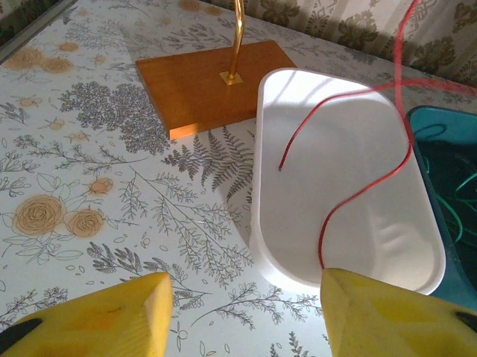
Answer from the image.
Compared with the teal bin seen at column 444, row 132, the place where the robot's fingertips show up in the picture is lower.
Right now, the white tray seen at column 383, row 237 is 259 mm from the gripper tips.
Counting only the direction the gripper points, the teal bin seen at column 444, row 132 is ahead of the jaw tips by 288 mm.
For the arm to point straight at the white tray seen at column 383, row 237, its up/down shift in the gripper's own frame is 117 mm down.
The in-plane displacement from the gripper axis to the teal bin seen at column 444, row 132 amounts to 257 mm right and 34 mm down.
